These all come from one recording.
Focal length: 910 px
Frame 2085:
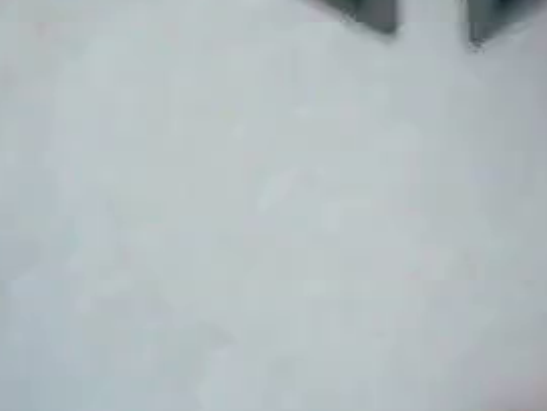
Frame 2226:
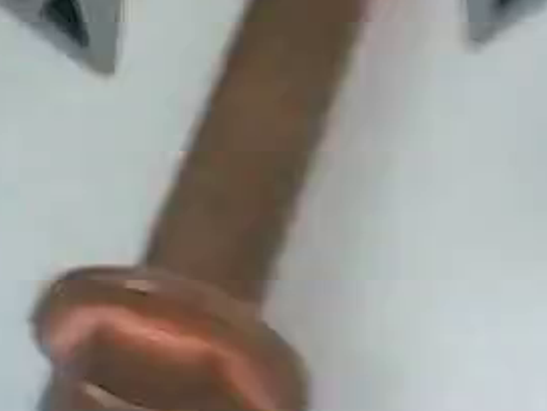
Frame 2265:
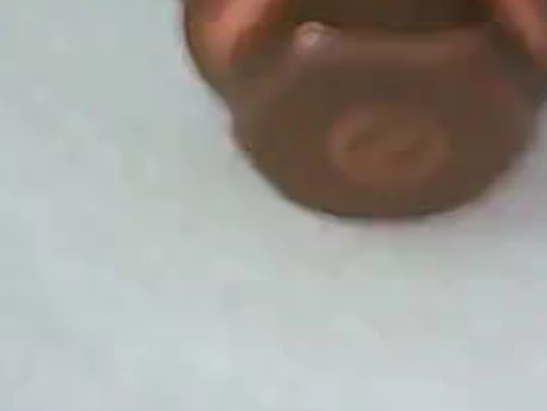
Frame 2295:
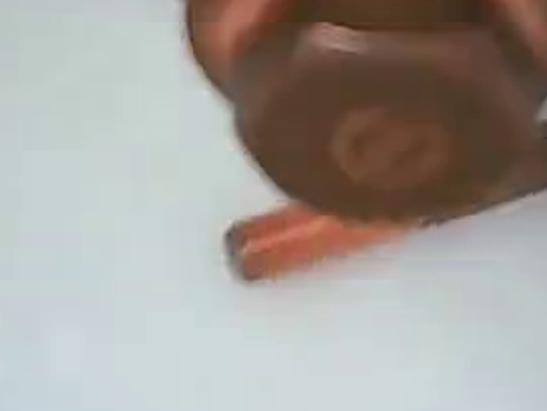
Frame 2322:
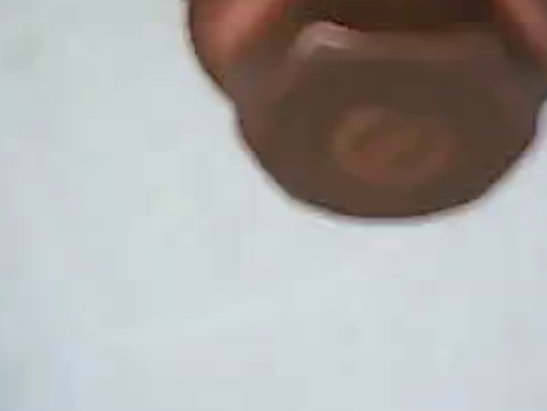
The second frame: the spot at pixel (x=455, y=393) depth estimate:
22 cm
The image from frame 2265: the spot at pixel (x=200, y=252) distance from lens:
15 cm
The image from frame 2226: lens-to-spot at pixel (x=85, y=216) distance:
19 cm
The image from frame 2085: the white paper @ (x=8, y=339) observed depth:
18 cm
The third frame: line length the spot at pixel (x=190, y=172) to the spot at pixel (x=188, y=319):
3 cm
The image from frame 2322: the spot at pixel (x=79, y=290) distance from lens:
28 cm
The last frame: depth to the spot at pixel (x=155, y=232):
29 cm
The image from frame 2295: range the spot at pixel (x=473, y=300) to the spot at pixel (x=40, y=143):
14 cm
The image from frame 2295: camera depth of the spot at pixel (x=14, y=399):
31 cm
